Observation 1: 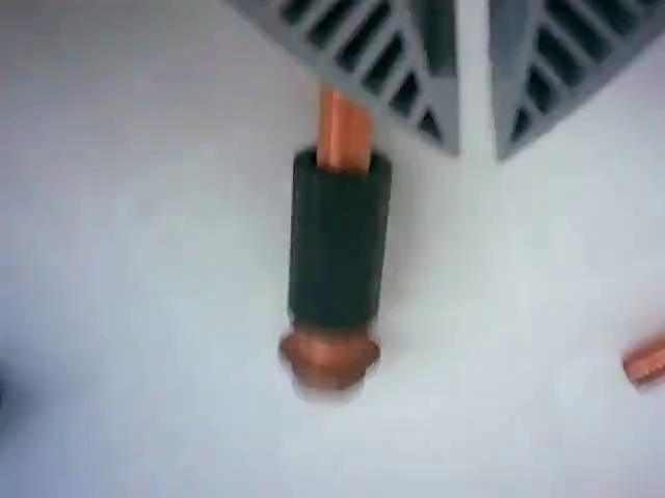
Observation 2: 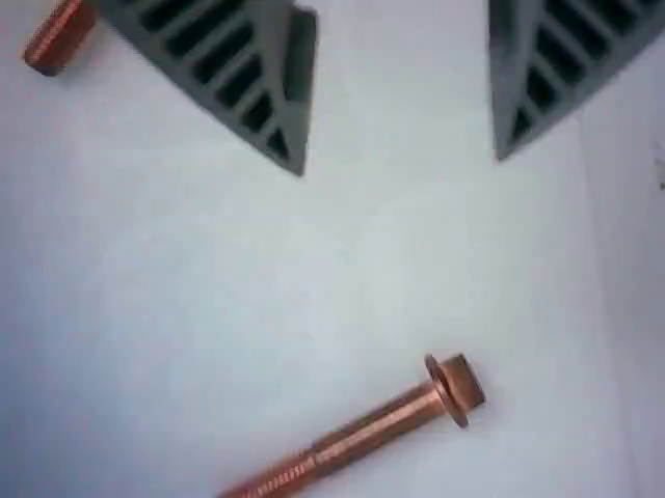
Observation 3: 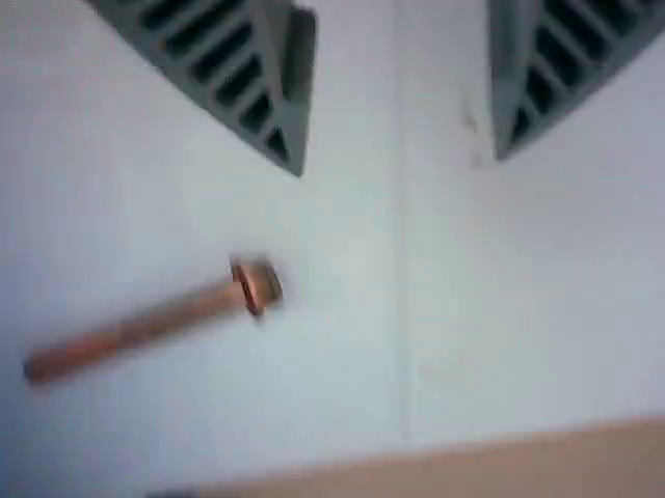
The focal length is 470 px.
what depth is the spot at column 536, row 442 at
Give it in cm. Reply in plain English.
The depth of the spot at column 536, row 442 is 23.3 cm.
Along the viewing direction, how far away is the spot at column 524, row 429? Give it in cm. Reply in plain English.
The spot at column 524, row 429 appears at a camera distance of 23.7 cm.
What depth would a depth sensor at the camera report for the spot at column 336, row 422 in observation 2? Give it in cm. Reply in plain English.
The estimated depth of the spot at column 336, row 422 in observation 2 from the camera is 25.7 cm.
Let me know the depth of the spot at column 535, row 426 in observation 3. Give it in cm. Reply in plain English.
In camera coordinates, the spot at column 535, row 426 in observation 3 has a depth of 23.7 cm.
